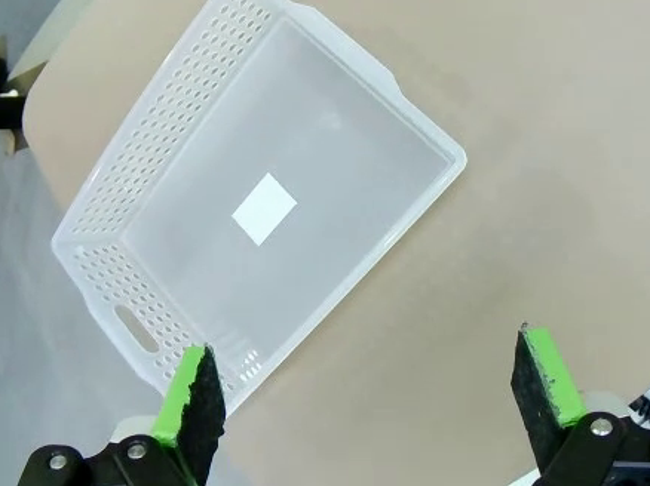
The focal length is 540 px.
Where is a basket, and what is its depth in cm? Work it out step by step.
Pixel: (149, 142)
Edge pixels: (135, 103), (343, 297)
Span in the image = √((343 - 135)² + (297 - 103)²) = 284 px
True span ≈ 21.3 cm
Distance from the camera = focal length × true span / span in the image = 540 × 21.3 / 284 = 40.5 cm
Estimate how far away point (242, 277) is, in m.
0.439
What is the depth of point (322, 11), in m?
0.410
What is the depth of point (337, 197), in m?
0.411
